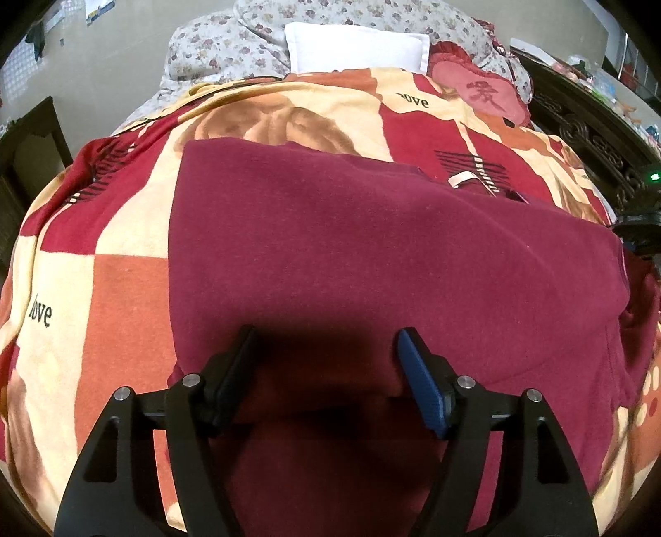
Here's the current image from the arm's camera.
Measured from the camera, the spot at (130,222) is 142 mm away.
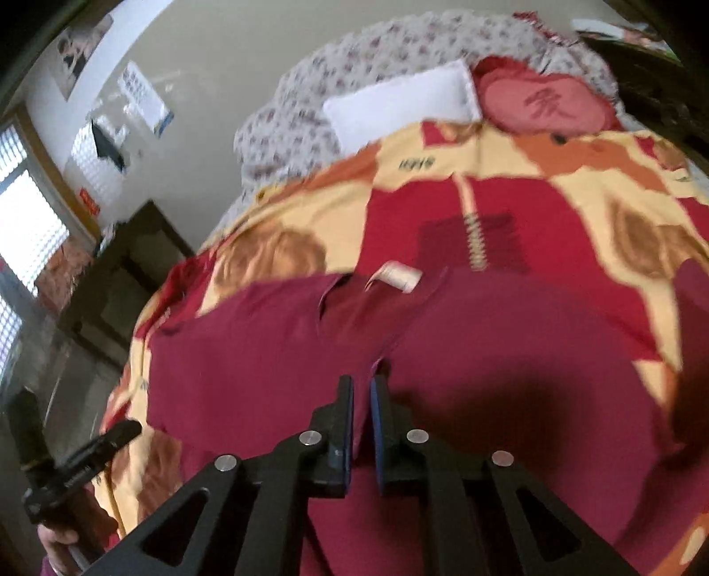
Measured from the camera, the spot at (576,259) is 190 mm away.
